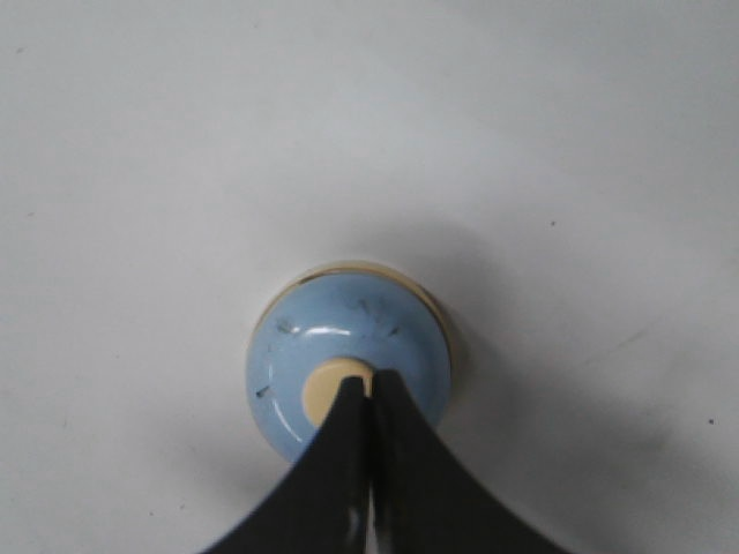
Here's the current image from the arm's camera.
Of the bell located at 346,335 and the point at 506,208, the shallower in depth is the bell located at 346,335.
Measured from the camera, the point at 365,181 is 7.1 inches away.
From where the picture was taken, the point at 38,132 is about 7.1 inches away.
Relative to the camera, the point at 72,80 sits at a depth of 7.0 inches.
In camera coordinates, the point at 119,304 has a depth of 7.2 inches.
The camera's distance to the point at 651,328 comes out to 7.1 inches.
